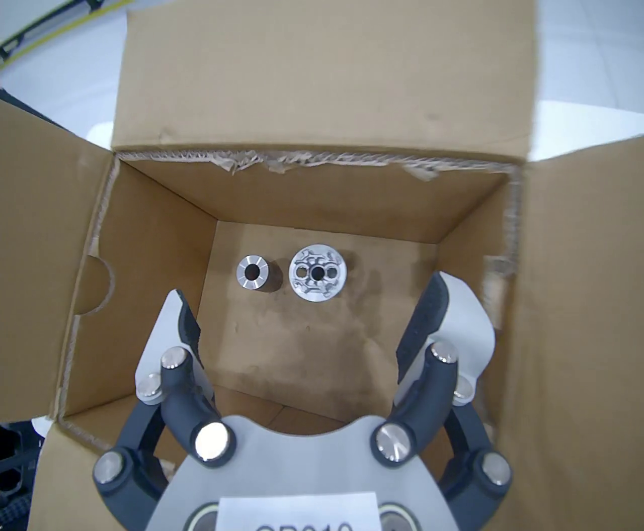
1. Which one is closer to the lens, the cardboard box at [374, 129] or the round metal flange at [316, 270], in this image?
[a] the cardboard box
[b] the round metal flange
a
2. Which of these two is further from the camera: the white sticker at [354, 511], the small metal bushing at [258, 273]?
[a] the small metal bushing
[b] the white sticker
a
3. Can you tell whether the round metal flange at [316, 270] is broader than 10 cm?
[a] No
[b] Yes
a
4. How far is the round metal flange at [316, 270] located from the small metal bushing at [258, 273]?
[a] 43.9 cm
[b] 24.2 cm
[c] 13.3 cm
[d] 7.3 cm
d
